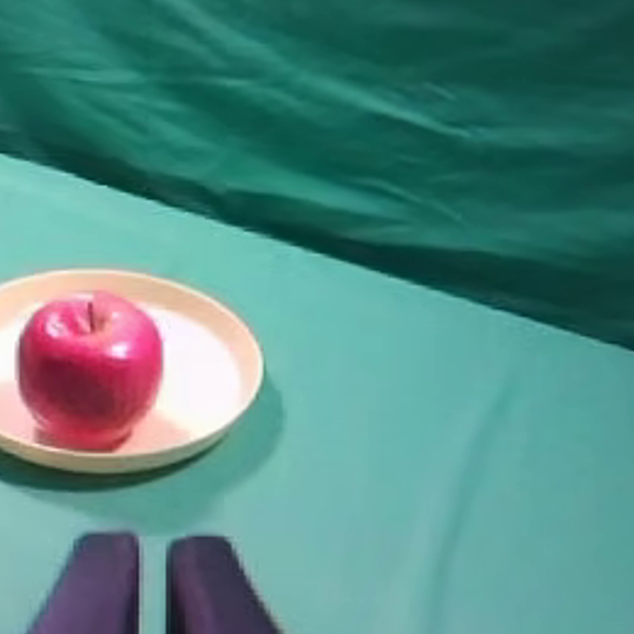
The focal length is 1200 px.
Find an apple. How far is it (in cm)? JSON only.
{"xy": [91, 362], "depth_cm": 60.2}
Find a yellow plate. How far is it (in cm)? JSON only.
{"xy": [206, 396], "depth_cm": 68.6}
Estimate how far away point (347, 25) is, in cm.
80.5
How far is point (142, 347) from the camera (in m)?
0.618
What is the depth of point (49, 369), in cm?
60.7
